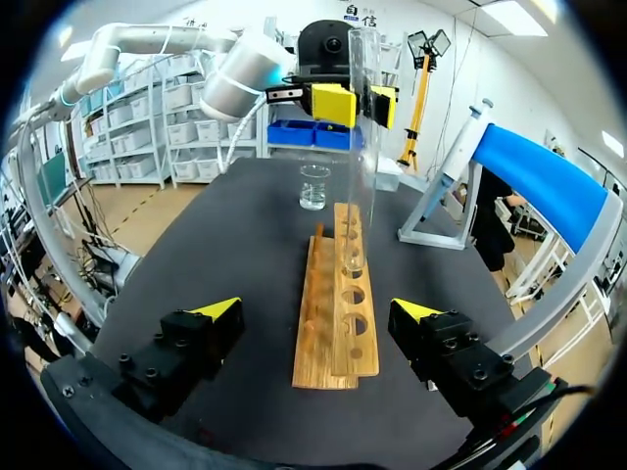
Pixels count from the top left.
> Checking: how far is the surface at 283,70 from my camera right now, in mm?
271 mm
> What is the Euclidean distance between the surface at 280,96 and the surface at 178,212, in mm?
1994 mm
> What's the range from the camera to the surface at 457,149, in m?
0.234 m
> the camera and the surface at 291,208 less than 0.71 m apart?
yep
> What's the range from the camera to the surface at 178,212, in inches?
65.8 in
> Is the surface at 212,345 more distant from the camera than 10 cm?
nope
